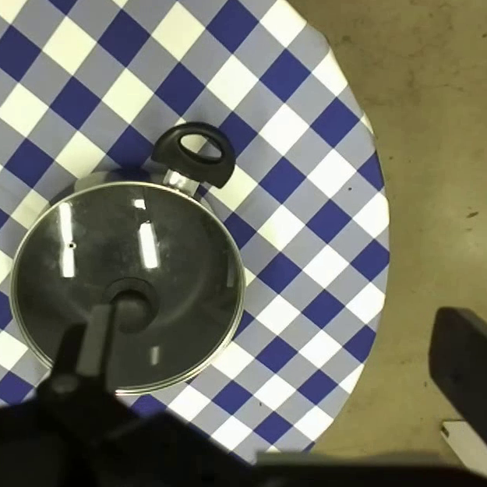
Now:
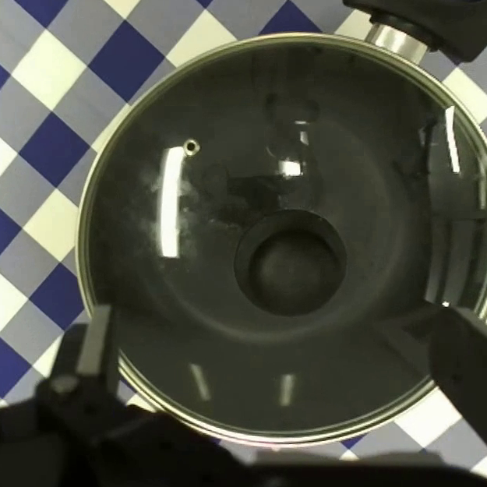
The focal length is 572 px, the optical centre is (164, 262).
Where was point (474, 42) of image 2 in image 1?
[220, 181]
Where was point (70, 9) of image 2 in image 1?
out of view
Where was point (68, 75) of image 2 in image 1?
out of view
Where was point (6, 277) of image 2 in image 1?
out of view
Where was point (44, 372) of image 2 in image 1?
out of view
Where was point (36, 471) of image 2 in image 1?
on the gripper
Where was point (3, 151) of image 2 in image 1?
out of view
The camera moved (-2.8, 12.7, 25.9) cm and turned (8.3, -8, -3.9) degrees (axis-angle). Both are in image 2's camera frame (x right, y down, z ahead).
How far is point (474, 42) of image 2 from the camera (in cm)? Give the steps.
Match in image 1: (220, 181)
Lens distortion: small
With the camera's turn undone = (220, 181) rotated by (-8.3, 8, 3.9) degrees = (304, 270)
Shift in y = 270 - 42 = 228 px
Pixels from centre = 270 - 262 = 8 px
Depth = (focal length * move down - pixels from centre * move ahead) / shift = (572 * 12.7 - 8 * 25.9) / 228 = (7264.4 - 207.2) / 228 = 7057.2 / 228 = 31.0 cm
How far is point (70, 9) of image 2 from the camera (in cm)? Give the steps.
Match in image 1: out of view, so can't triangulate
Depth by eye ≈ 42.5 cm
